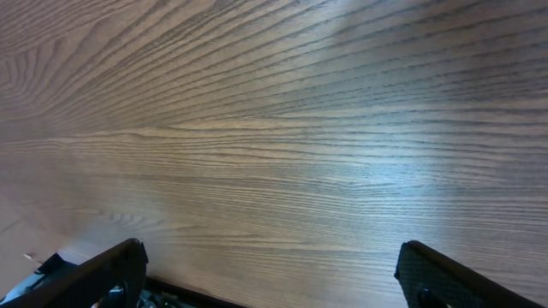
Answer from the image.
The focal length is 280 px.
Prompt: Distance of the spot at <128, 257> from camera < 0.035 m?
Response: no

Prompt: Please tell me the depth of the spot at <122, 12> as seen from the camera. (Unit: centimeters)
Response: 25.7 cm

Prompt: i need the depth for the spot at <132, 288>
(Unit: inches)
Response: 3.4 in

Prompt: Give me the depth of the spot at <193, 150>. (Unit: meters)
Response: 0.321 m

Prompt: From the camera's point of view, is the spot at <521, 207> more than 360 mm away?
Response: no

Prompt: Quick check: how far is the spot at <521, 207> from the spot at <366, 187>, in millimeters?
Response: 110 mm

